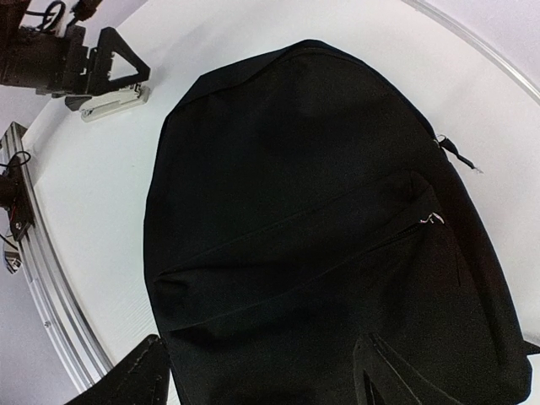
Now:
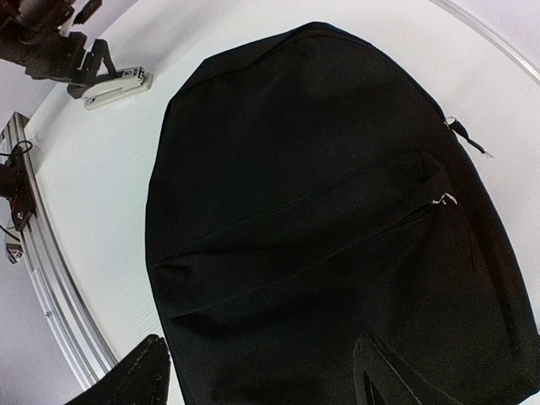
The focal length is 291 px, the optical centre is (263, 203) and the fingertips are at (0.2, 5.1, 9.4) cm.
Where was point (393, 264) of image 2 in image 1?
[383, 280]
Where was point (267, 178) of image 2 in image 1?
[261, 196]
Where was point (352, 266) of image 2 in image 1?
[343, 282]
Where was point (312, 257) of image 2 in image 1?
[305, 274]
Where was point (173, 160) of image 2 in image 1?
[170, 176]
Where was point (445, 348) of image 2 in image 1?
[435, 359]
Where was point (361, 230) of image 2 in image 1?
[351, 248]
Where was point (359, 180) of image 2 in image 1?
[350, 199]
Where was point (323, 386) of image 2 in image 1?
[316, 396]
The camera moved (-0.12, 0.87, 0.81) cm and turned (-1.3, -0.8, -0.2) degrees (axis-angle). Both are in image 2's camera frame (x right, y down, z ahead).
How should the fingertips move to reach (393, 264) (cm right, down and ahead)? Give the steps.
Match in image 1: (383, 280)
Lens distortion: too large to triangulate
Depth ≈ 17.4 cm
Right of the camera ≈ 8.4 cm
Down from the camera ≈ 4.0 cm
From the fingertips = (right, down, depth) − fingertips = (8.4, 4.0, 17.4) − (0.2, 5.1, 9.4) = (8.2, -1.1, 8.0) cm
Would closing now pinch that exact spot? no
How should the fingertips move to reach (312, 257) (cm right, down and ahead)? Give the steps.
Match in image 1: (305, 274)
Lens distortion: too large to triangulate
Depth ≈ 18.4 cm
Right of the camera = (x − centre x) × depth ÷ focal length = (312 − 263) × 18.4 ÷ 291 = 3.1 cm
Down from the camera = (y − centre y) × depth ÷ focal length = (257 − 203) × 18.4 ÷ 291 = 3.4 cm
From the fingertips = (right, down, depth) − fingertips = (3.1, 3.4, 18.4) − (0.2, 5.1, 9.4) = (2.9, -1.7, 9.0) cm
Would closing now pinch that exact spot? no
